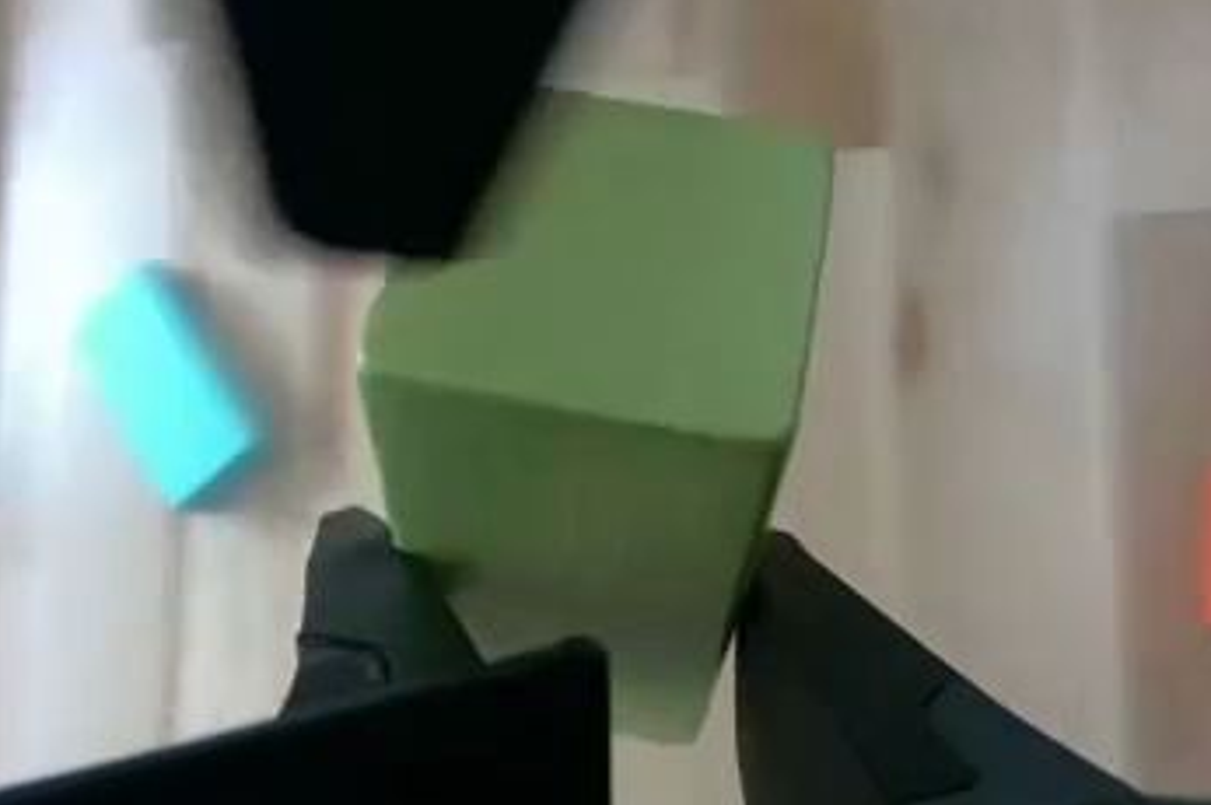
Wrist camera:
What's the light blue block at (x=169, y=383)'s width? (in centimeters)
Edge to edge, the light blue block at (x=169, y=383) spans 3.3 cm.
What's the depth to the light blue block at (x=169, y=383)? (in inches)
The z-distance from the camera to the light blue block at (x=169, y=383) is 11.1 in.
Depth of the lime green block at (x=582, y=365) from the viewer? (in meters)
The lime green block at (x=582, y=365) is at a depth of 0.076 m.
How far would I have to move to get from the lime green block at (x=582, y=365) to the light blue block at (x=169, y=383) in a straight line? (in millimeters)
The actual distance between the lime green block at (x=582, y=365) and the light blue block at (x=169, y=383) is close to 233 mm.
